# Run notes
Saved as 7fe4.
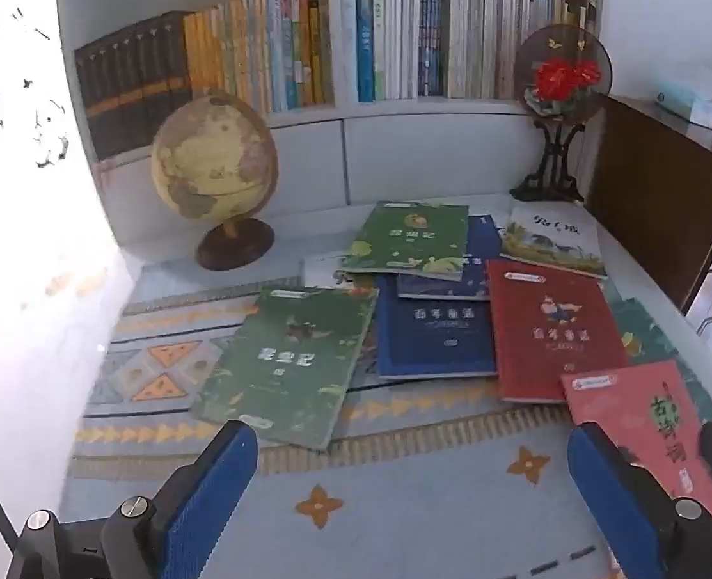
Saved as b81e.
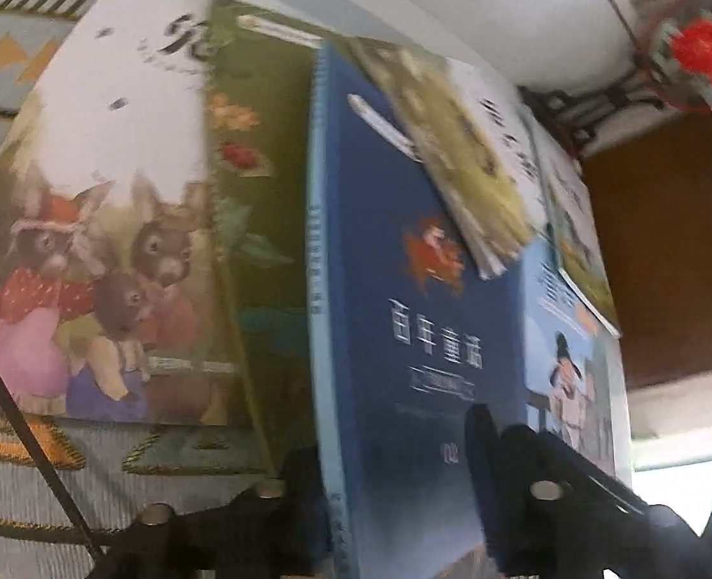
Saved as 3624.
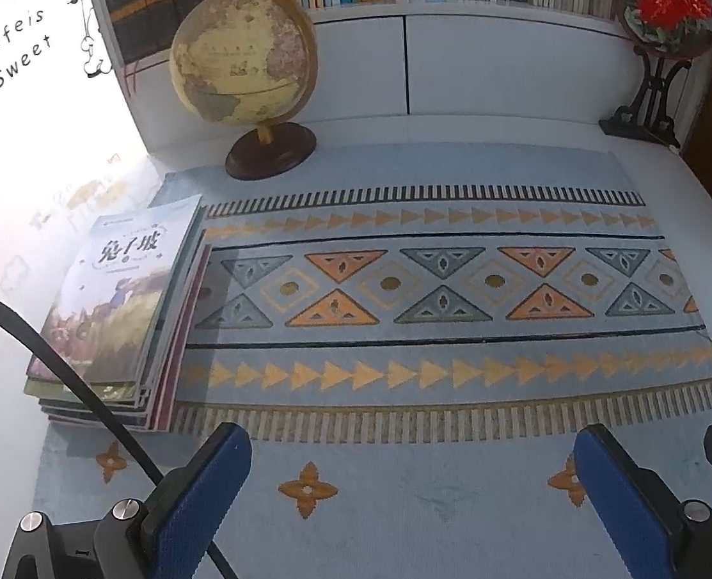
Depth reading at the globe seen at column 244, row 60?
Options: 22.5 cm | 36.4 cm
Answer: 36.4 cm
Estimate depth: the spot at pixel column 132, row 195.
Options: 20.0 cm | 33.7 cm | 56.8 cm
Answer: 56.8 cm
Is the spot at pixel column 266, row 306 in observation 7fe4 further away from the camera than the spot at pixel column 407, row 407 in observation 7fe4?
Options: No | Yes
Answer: Yes
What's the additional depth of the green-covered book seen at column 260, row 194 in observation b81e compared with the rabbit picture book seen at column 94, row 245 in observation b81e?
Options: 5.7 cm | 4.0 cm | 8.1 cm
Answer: 4.0 cm
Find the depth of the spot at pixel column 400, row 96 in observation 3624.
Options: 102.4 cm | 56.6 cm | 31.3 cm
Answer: 56.6 cm
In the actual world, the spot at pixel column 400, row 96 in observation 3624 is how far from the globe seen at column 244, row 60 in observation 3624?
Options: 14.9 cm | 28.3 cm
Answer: 28.3 cm
